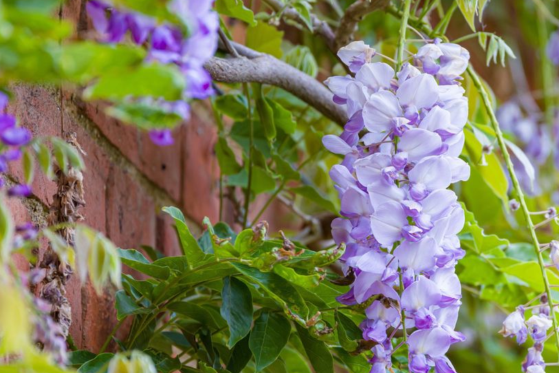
Q1. What distance separates the twisting branch at [276, 78] from the green stem at [518, 193] in centimetres?
A1. 18.0

Q2. Set the gripper width for the twisting branch at [276, 78]: how wide is it in centimetres?
A2. 1.6

